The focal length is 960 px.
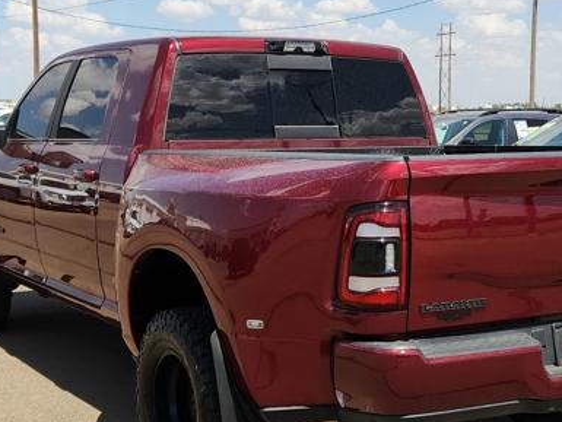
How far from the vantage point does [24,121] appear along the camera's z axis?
6358 millimetres

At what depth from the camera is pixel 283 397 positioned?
3.40 m

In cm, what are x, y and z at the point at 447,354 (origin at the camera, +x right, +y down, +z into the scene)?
(55, 47, 313)

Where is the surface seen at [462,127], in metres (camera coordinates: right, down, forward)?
(3.20, -1.47, 16.85)

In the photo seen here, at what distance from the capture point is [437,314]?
3172mm

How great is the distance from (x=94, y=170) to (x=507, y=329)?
2.51m

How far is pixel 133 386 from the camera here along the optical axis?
19.3 ft

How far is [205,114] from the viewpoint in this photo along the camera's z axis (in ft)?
15.9

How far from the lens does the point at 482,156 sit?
3.30 m

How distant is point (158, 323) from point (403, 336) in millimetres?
1323

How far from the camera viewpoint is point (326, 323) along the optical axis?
3232 mm

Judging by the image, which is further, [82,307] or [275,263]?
[82,307]

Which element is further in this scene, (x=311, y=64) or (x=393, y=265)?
(x=311, y=64)

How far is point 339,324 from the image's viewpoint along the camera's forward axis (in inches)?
126

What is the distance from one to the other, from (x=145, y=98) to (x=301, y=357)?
6.40 feet

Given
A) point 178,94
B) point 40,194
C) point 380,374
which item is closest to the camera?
point 380,374

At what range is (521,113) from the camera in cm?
1606

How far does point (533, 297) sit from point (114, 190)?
223 cm

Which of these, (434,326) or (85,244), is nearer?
(434,326)

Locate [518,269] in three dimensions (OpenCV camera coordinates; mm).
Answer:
(834, 204, 3308)

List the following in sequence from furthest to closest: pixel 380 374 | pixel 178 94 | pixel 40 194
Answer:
pixel 40 194, pixel 178 94, pixel 380 374

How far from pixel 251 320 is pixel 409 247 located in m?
0.69

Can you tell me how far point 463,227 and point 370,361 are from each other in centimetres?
55
